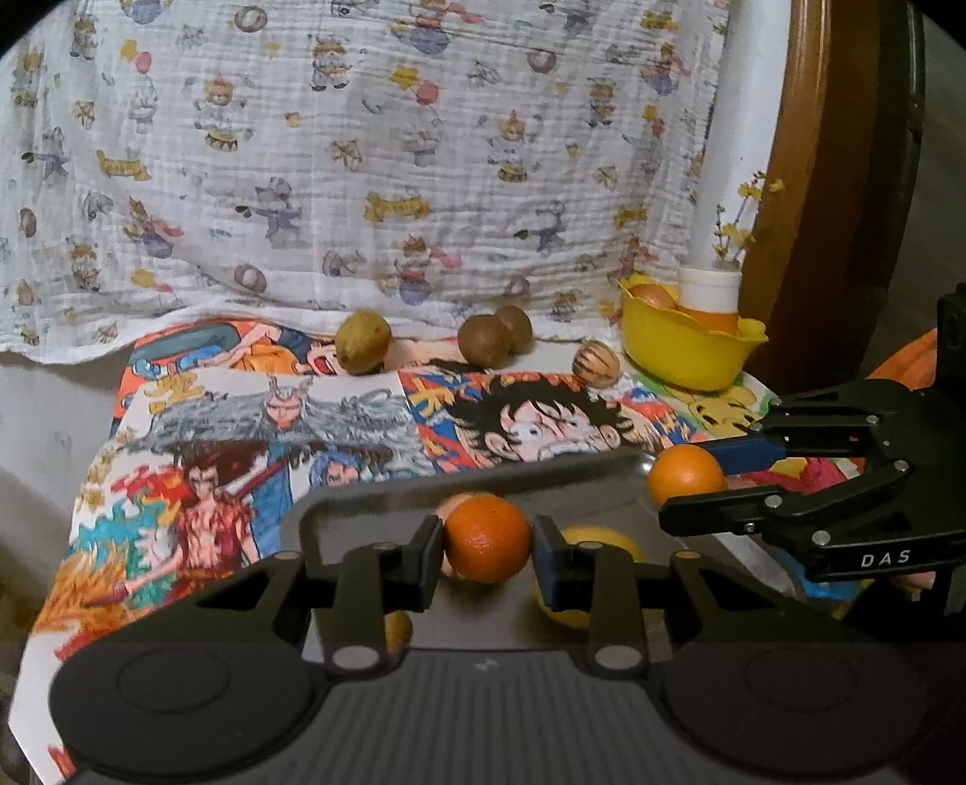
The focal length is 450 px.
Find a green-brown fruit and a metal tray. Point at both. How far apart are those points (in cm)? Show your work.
Green-brown fruit: pixel (363, 339), depth ~ 40.3 cm
Metal tray: pixel (602, 489), depth ~ 34.0 cm
Gap across the image ~ 24.3 cm
Depth gap = 40.3 - 34.0 = 6.3 cm
Total distance = sqrt(gap across the image**2 + depth gap**2) = sqrt(24.3**2 + 6.3**2) = 25.1 cm
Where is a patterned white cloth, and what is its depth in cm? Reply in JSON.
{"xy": [430, 165], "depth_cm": 41.4}
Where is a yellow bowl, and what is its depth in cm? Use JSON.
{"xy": [689, 355], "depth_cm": 48.8}
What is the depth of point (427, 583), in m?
0.113
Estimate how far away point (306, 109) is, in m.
0.332
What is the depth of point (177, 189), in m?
0.327
